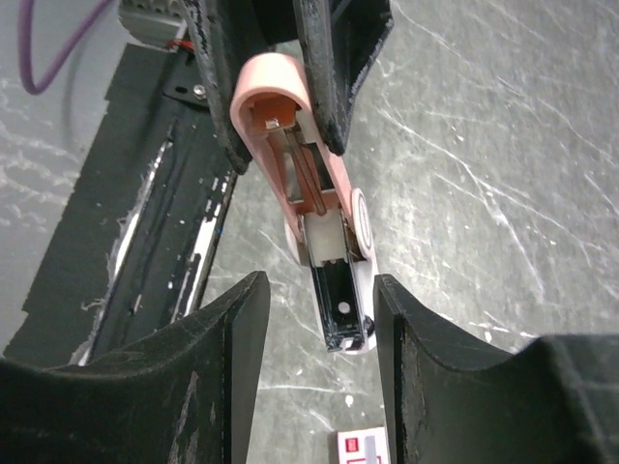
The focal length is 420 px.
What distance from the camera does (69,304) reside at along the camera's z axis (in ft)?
1.066

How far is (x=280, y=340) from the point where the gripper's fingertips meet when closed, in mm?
210

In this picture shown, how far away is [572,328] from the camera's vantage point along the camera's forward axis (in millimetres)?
391

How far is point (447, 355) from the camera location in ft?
0.235

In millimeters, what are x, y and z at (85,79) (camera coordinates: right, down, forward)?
(-200, -136, 386)

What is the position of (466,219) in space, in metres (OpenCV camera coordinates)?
(0.157, -0.012, 0.408)

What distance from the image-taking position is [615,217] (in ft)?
1.442

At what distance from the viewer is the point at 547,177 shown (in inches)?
17.35

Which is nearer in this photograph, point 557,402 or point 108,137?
point 557,402

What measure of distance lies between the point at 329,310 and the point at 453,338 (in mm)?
80

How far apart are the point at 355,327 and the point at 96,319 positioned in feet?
0.808

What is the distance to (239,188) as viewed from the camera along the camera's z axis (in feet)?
1.247

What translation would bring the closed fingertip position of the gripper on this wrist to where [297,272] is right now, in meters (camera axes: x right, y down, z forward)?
(-0.014, 0.017, 0.216)

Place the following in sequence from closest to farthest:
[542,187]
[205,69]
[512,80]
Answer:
1. [205,69]
2. [542,187]
3. [512,80]

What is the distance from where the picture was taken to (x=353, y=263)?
15.5cm

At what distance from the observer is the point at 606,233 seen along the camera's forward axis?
16.97 inches

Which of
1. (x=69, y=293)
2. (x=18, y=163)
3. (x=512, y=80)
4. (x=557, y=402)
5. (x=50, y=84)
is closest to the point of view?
(x=557, y=402)

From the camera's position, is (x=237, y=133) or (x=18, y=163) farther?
(x=18, y=163)

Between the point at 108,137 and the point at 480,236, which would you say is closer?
the point at 108,137

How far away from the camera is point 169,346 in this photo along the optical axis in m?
0.083

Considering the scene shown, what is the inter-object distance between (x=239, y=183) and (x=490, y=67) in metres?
0.326

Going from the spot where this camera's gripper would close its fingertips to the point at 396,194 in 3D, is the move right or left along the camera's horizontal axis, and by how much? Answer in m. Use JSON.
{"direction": "right", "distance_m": 0.081}

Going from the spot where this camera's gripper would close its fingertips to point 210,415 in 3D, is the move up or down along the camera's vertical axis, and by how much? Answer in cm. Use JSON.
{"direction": "down", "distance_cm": 1.7}

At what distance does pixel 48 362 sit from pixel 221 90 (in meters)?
0.282

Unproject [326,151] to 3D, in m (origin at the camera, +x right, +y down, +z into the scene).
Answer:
(0.005, -0.024, 0.123)

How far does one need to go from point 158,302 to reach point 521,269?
335 mm
